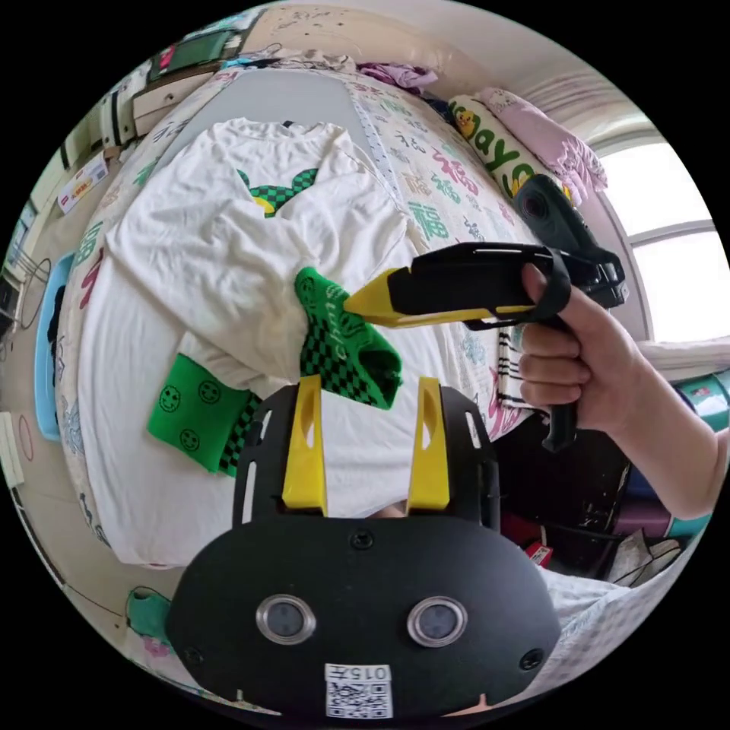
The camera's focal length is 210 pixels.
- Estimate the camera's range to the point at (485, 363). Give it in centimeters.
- 42.1 centimeters
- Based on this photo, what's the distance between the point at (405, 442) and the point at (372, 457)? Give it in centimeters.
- 5.7 centimeters
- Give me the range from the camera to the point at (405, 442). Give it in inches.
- 11.7 inches
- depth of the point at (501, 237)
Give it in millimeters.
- 545 millimeters
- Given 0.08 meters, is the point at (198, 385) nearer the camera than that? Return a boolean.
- false
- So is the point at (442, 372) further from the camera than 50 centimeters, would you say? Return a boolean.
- false
